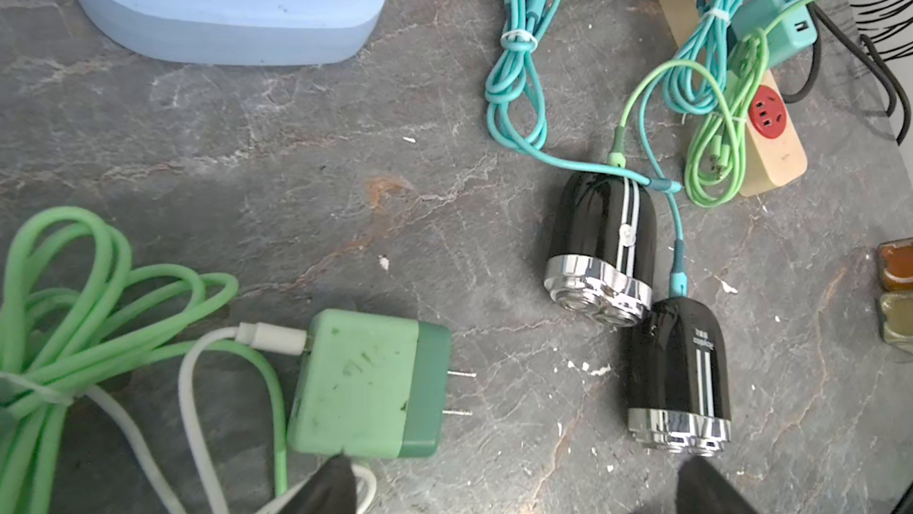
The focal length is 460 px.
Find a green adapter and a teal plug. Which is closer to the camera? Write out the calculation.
Green adapter: pixel (368, 396), depth ≈ 14.7 cm
Teal plug: pixel (788, 28), depth ≈ 27.6 cm
Compare the depths: 14.7 < 27.6
Answer: green adapter
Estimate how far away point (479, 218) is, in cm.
21.6
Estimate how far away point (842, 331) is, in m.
0.377
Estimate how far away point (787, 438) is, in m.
0.304
